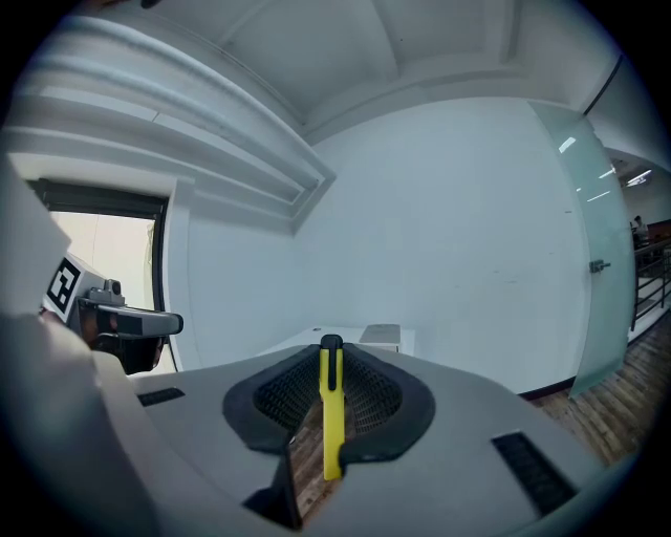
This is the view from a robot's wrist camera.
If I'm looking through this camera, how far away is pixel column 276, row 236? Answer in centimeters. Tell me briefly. The camera sees pixel column 276, row 236 at a depth of 129.6 cm.
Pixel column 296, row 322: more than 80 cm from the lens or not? yes
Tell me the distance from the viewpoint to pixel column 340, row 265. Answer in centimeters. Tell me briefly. From where the picture was taken, pixel column 340, row 265 is about 124.6 cm away.
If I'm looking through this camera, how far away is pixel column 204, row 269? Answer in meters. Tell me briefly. Along the camera's viewing axis, pixel column 204, row 269 is 0.793 m out.
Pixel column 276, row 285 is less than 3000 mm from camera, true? yes
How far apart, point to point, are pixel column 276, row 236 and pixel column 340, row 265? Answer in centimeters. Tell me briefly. distance from pixel column 276, row 236 to pixel column 340, row 265 is roughly 60.2 cm
